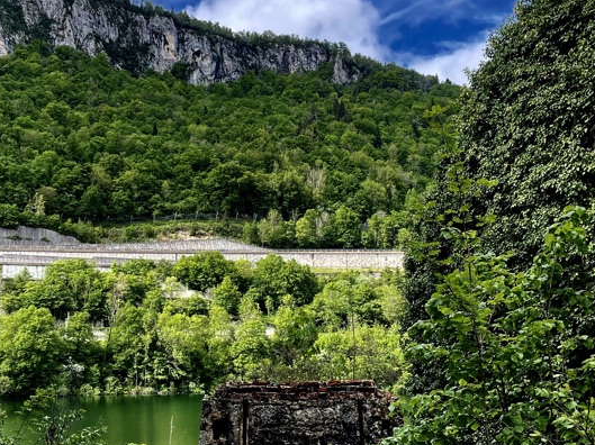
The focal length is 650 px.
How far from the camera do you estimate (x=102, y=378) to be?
40853 millimetres

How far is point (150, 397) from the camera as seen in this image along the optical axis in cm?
3966

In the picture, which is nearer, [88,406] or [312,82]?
[88,406]

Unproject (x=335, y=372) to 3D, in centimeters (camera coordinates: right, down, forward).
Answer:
(137, 539, 2308)

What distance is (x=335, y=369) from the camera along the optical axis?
23.6m

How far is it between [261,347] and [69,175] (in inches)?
1077

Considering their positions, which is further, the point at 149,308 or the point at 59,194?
the point at 59,194

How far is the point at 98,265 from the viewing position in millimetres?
54362

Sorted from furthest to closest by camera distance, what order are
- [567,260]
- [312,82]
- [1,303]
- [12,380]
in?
[312,82] → [1,303] → [12,380] → [567,260]

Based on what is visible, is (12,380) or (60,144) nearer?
(12,380)

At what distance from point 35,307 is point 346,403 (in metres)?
40.3

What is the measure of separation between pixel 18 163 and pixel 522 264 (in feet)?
154

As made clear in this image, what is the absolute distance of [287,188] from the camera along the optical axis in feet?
218

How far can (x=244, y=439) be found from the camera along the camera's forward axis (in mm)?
7148

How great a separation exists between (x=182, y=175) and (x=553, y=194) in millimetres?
56256

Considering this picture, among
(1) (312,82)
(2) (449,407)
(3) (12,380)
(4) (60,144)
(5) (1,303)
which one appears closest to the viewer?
(2) (449,407)

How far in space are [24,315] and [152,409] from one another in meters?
10.8

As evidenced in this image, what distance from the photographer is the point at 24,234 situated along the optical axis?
56.8 meters

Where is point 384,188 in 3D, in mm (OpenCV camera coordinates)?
(7400, -2845, 56261)

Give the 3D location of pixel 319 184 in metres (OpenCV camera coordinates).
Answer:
(2.28, -3.71, 66.63)

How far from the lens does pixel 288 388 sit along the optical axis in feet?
25.0

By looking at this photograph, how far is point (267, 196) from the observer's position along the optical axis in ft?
223

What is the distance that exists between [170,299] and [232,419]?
44.0 m
